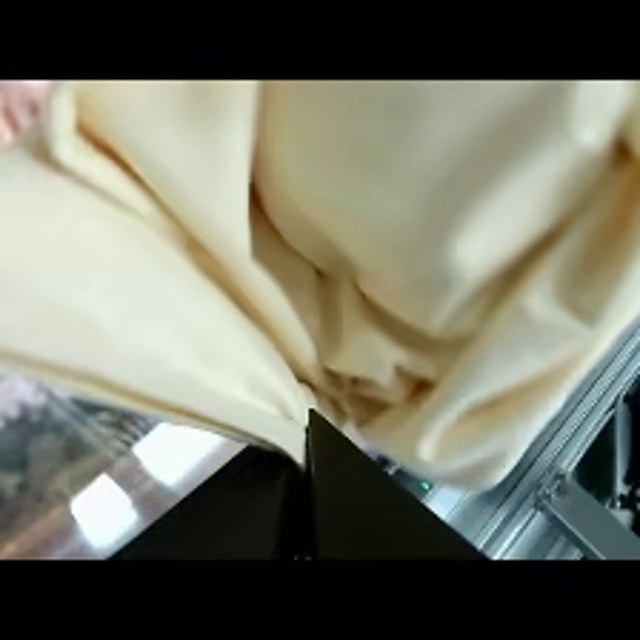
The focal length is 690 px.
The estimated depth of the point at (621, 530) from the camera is 474 millimeters.
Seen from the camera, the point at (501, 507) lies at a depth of 498 millimeters.
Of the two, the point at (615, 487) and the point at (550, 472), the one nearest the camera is the point at (550, 472).
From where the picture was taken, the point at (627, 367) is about 566 millimeters away.
